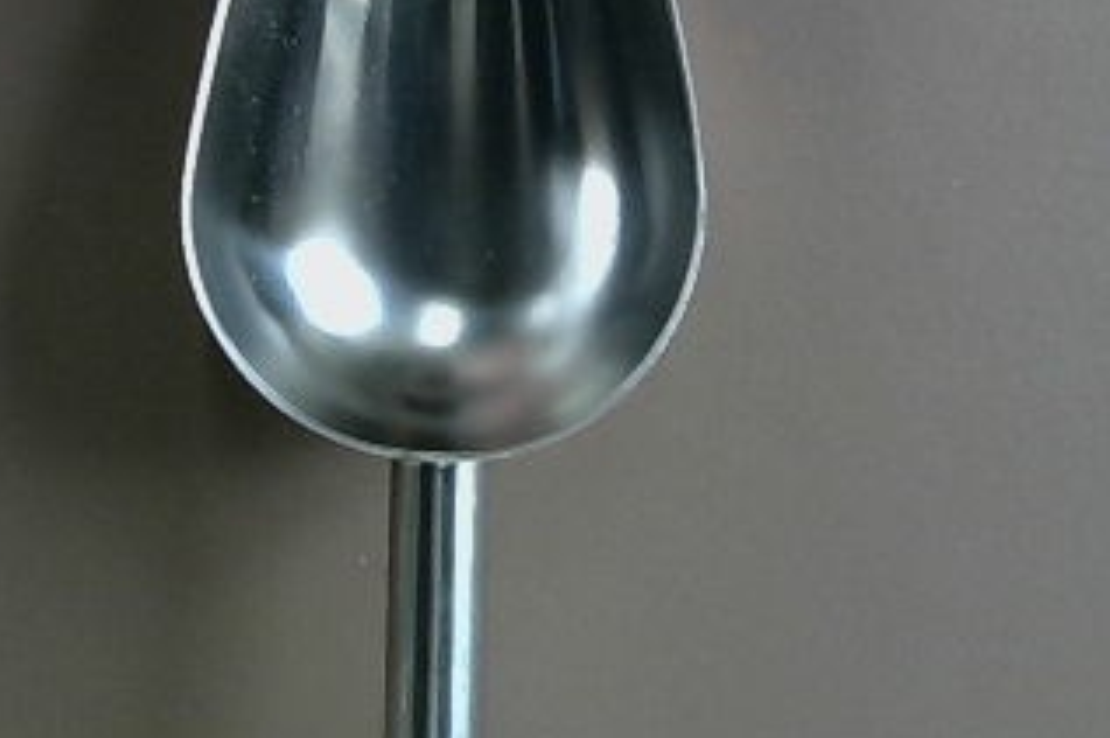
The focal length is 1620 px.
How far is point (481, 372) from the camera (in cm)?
31.6
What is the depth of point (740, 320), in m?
0.342
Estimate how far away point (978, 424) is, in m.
0.342
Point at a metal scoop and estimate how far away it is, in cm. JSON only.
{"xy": [442, 187], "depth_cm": 32.3}
